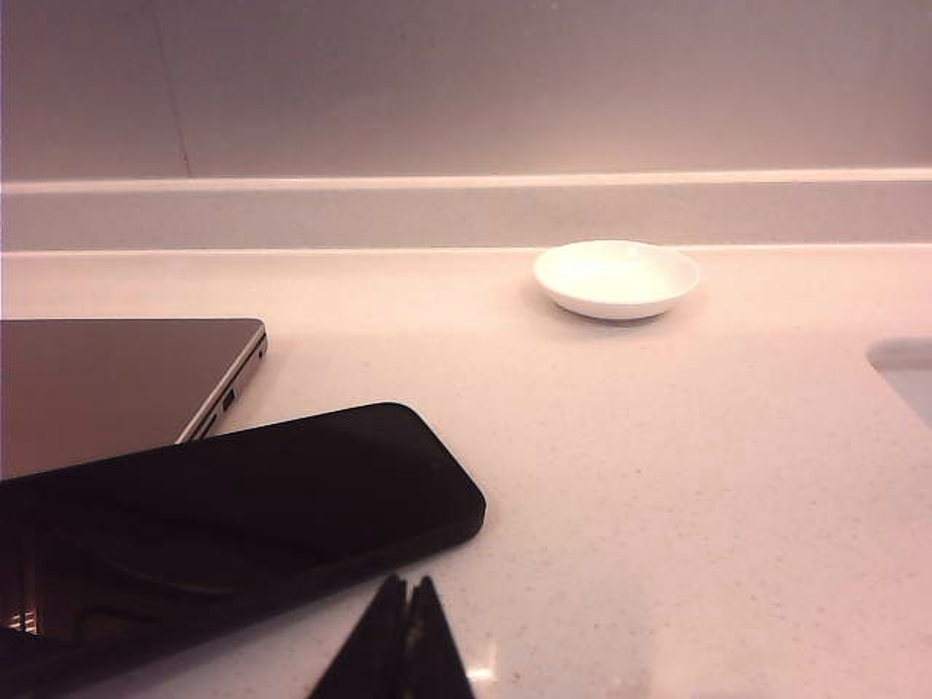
Right or left: which direction should I push the phone to close its gap with the photo's centre line? Answer: Right.
Would pulling the phone to the left bring it closer to the centre of the photo? Answer: No.
